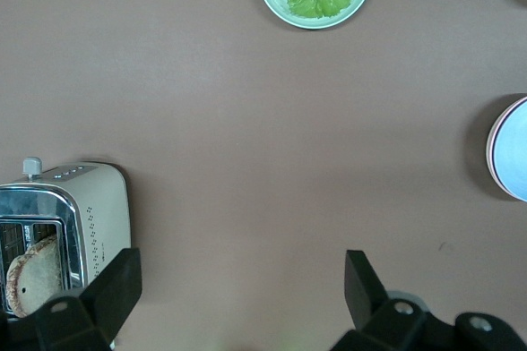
Taken left-right from the claw, the toaster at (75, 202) is located 260 mm left.
Along the camera's viewing axis, the toaster is 493 mm out.
